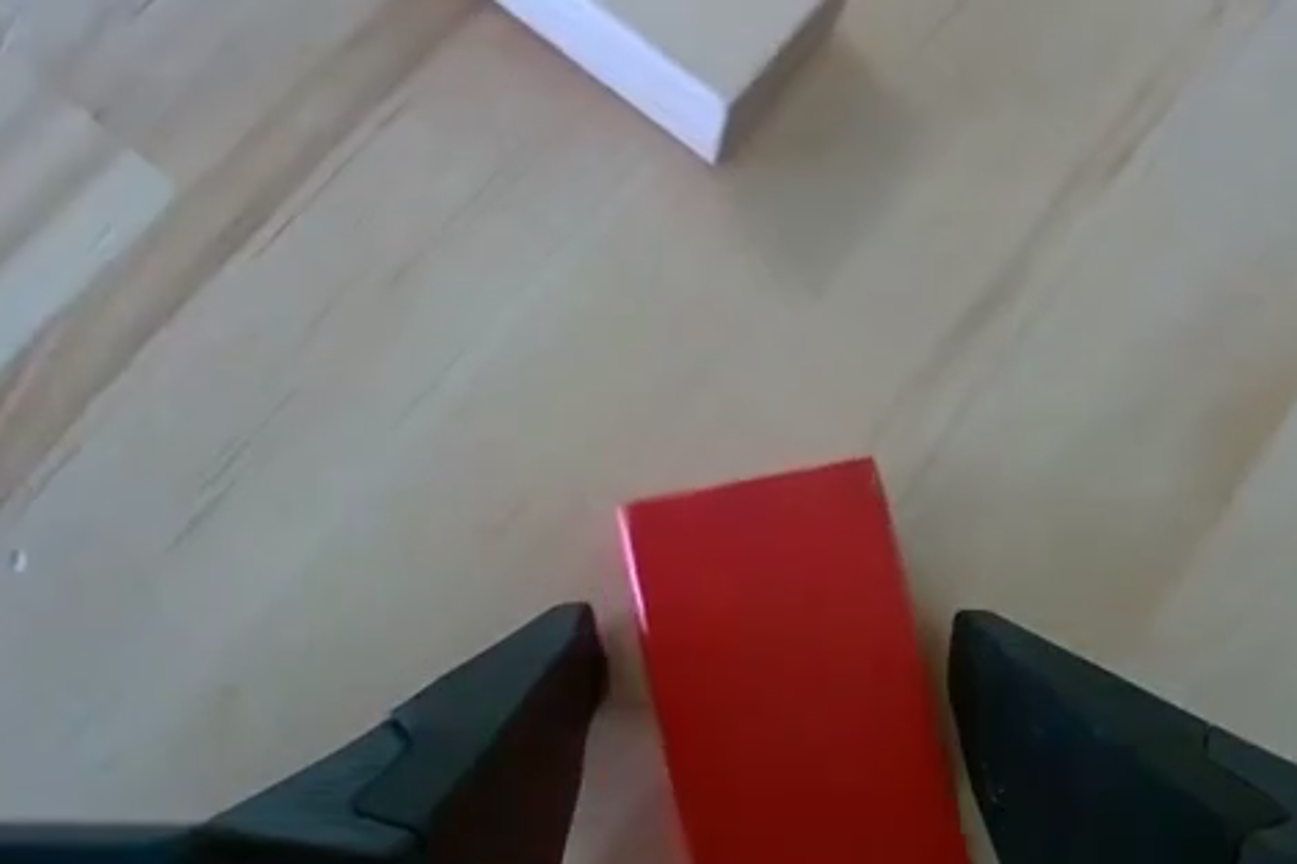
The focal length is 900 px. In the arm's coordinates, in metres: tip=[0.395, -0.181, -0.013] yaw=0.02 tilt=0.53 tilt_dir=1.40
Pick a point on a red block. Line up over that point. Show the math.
Red block: pixel (779, 627)
Where the gripper would land: (784, 655)
Gap right in the picture ≈ -0.003 m
Gap up in the picture ≈ 0.003 m
Picture right, in the arm's axes = (cos(yaw), sin(yaw)) = (cos(0.02), sin(0.02)) = (1.000, 0.020)
Picture up, in the arm's axes = (-sin(yaw), cos(yaw)) = (-0.020, 1.000)
Move = gap right * picture right + gap up * picture up = -0.003 * (1.000, 0.020) + 0.003 * (-0.020, 1.000) = (-0.003, 0.003) m
New position = tip + move = (0.395, -0.181) + (-0.003, 0.003) = (0.392, -0.178) m
Distance to move = sqrt((-0.003)^2 + 0.003^2) = 0.004 m
Already lined up (within 0.02 m)? 0.004 < 0.02, so yes
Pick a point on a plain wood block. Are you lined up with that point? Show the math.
Plain wood block: pixel (699, 53)
Where the gripper would land: (784, 655)
Gap right in the picture ≈ -0.012 m
Gap up in the picture ≈ 0.070 m
Picture right, in the arm's axes = (cos(yaw), sin(yaw)) = (cos(0.02), sin(0.02)) = (1.000, 0.020)
Picture up, in the arm's axes = (-sin(yaw), cos(yaw)) = (-0.020, 1.000)
Move = gap right * picture right + gap up * picture up = -0.012 * (1.000, 0.020) + 0.070 * (-0.020, 1.000) = (-0.013, 0.070) m
New position = tip + move = (0.395, -0.181) + (-0.013, 0.070) = (0.382, -0.111) m
Distance to move = sqrt((-0.013)^2 + 0.070^2) = 0.071 m
Lined up (within 0.02 m)? 0.071 >= 0.02, so no
